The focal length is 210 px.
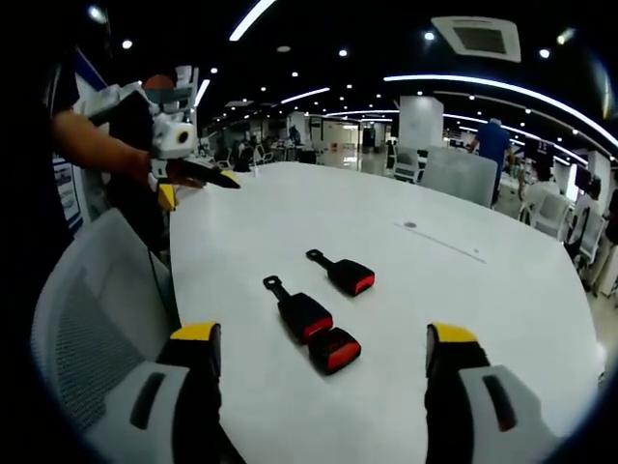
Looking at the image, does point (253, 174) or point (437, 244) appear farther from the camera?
point (253, 174)

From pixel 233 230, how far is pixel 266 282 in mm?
262

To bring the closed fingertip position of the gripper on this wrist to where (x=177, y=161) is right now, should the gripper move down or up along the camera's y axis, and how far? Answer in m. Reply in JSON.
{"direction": "up", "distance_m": 0.198}

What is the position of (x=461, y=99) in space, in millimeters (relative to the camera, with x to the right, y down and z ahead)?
(3619, -3459, 3226)

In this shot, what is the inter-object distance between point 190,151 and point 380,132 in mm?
5955

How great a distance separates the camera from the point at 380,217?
611 mm

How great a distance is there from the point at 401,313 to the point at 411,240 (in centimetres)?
25.5

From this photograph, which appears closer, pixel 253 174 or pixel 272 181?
pixel 272 181

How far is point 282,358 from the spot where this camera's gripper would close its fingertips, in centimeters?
13.2

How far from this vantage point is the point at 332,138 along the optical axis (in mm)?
5539

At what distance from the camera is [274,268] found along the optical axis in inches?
15.05

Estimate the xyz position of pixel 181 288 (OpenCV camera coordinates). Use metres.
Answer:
(-0.254, 0.096, 0.315)

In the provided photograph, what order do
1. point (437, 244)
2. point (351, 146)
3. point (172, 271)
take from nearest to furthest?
1. point (172, 271)
2. point (437, 244)
3. point (351, 146)

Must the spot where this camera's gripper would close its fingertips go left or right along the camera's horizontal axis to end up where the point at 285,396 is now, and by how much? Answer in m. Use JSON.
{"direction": "left", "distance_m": 0.037}

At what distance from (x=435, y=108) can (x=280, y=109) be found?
4422 mm

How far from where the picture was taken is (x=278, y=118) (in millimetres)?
5467

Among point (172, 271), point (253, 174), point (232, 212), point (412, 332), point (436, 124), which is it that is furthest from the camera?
point (436, 124)

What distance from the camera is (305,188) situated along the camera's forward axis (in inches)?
36.85

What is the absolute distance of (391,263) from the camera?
1.283 feet

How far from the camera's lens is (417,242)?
0.468m

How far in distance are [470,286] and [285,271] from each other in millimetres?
366

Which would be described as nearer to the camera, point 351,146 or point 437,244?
point 437,244

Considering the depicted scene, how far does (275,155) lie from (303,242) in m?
5.681

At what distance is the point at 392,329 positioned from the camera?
0.821 feet

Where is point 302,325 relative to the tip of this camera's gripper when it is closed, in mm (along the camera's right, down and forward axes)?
(-20, 42, 101)

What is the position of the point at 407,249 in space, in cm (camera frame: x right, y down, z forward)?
(20.7, 2.8, 43.5)

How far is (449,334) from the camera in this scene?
82 millimetres
